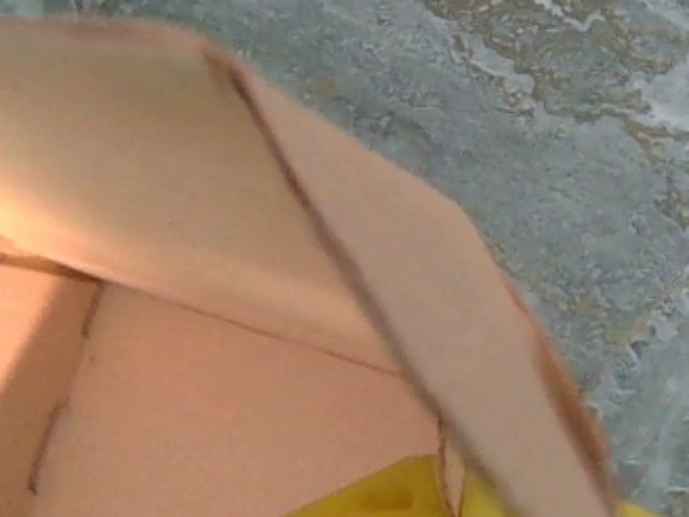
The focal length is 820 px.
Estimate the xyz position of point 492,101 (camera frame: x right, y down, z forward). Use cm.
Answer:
(4.4, -4.7, 24.0)

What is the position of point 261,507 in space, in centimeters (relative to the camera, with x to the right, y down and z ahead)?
(-2.1, 6.5, 22.7)

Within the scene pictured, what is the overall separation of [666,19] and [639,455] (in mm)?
126

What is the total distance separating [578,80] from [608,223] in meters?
0.044

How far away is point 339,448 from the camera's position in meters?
0.224

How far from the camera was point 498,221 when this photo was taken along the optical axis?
234mm

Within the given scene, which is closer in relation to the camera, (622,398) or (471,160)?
(622,398)

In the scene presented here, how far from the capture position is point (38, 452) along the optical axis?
240 millimetres

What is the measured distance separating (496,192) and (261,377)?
84 mm

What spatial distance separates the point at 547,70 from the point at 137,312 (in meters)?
0.137

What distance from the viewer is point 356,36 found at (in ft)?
0.838

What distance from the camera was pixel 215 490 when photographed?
9.09 inches

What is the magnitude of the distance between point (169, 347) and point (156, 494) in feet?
0.128

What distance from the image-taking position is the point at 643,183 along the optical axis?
0.225m

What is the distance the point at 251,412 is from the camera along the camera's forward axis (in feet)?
0.755

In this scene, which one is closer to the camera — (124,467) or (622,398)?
(622,398)

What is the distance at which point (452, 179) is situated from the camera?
0.786 ft

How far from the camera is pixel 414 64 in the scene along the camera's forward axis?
24.9cm

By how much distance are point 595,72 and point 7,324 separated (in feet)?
0.570

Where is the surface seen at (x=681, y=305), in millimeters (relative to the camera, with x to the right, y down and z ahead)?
(92, 13, 217)
